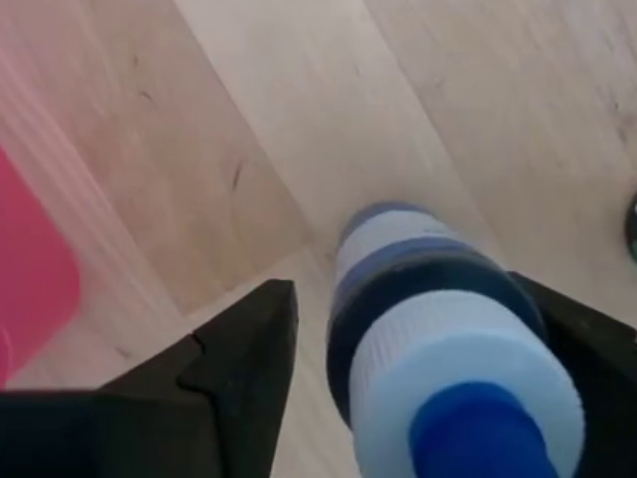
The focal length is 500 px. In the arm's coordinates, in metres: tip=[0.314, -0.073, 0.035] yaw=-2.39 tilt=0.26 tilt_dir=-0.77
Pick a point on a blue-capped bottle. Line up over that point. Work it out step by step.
Blue-capped bottle: pixel (447, 356)
Going straight down, the gripper lands at: (397, 289)
Error right in the image ≈ 0.001 m
Error up in the image ≈ 0.007 m (as if seen from straight overhead; perspective puts the point's pixel below the landing spot)
Image right, in the arm's axes = (cos(yaw), sin(yaw)) = (cos(-2.39), sin(-2.39)) = (-0.731, -0.683)
Image up, in the arm's axes = (-sin(yaw), cos(yaw)) = (0.683, -0.731)
Move = error right × image right + error up × image up = 0.001 × (-0.731, -0.683) + 0.007 × (0.683, -0.731) = (0.004, -0.006) m
Goal = tip + move = (0.314, -0.073) + (0.004, -0.006) = (0.318, -0.079) m
Length of the move = √(0.004² + (-0.006)²) = 0.007 m
Already lined up (within 0.02 m)? 0.007 < 0.02, so yes
